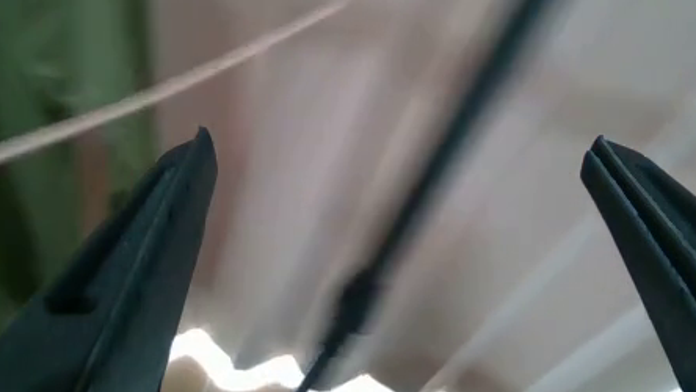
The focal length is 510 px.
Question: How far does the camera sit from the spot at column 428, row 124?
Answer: 0.576 m

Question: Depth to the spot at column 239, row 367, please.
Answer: 1.008 m

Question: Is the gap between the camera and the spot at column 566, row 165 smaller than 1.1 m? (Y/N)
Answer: Y

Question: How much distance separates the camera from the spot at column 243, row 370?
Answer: 1.006 m

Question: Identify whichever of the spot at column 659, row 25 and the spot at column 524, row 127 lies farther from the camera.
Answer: the spot at column 524, row 127

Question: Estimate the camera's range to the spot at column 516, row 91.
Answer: 0.545 m

